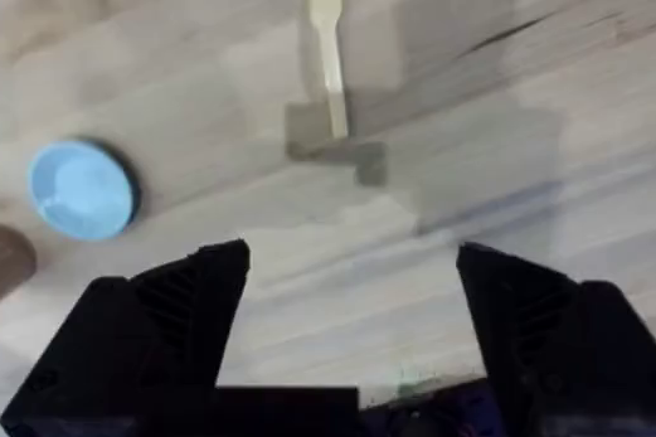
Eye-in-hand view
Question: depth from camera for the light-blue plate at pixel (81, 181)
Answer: roughly 13.9 in

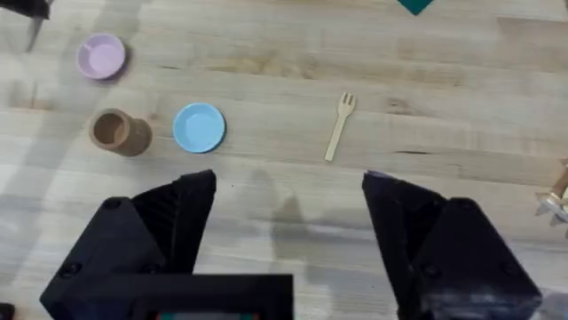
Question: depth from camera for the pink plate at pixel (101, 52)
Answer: roughly 20.7 in

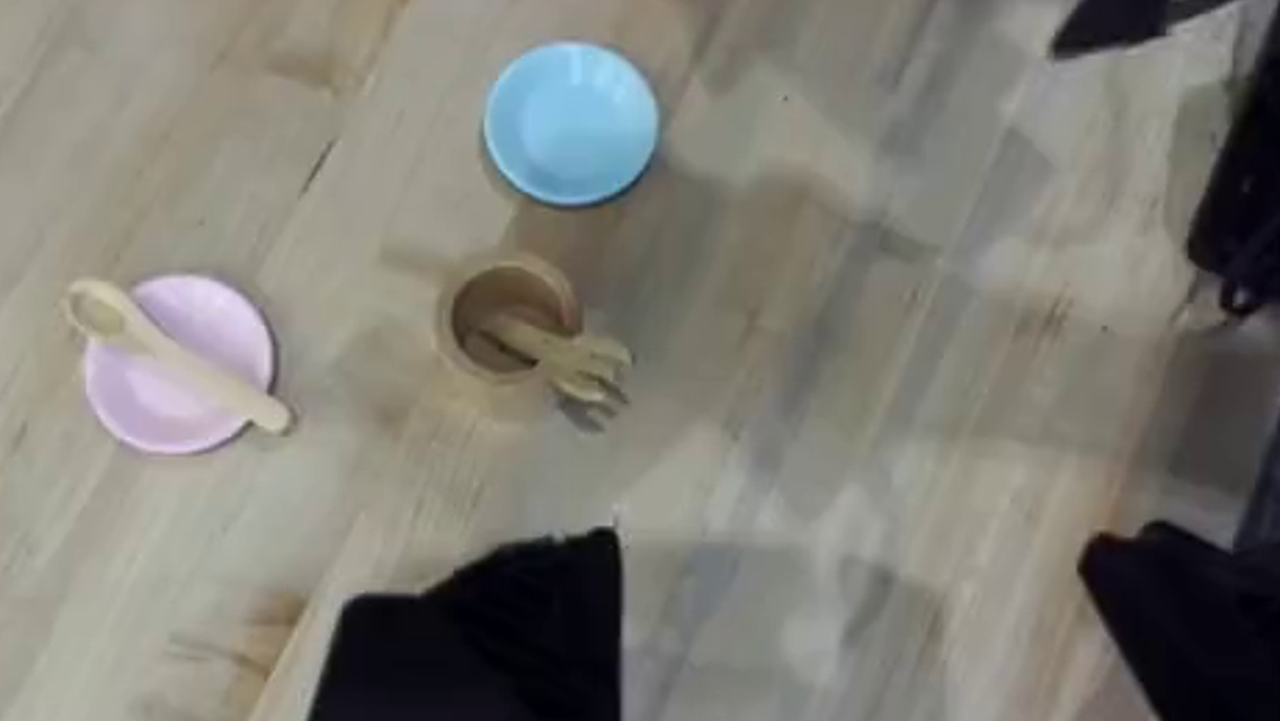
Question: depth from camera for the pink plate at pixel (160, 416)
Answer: roughly 17.2 in

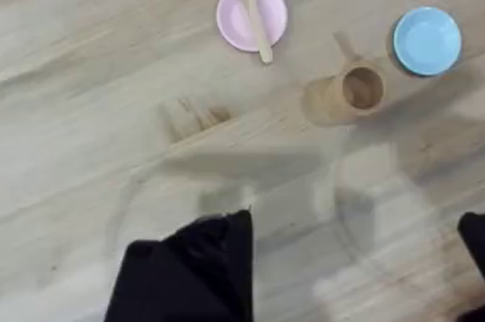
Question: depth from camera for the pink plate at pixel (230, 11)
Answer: roughly 20.2 in

